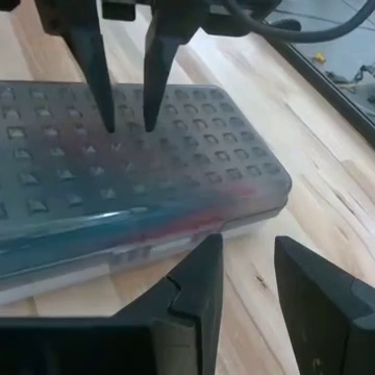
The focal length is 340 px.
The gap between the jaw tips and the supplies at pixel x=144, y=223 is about 3.4 inches.
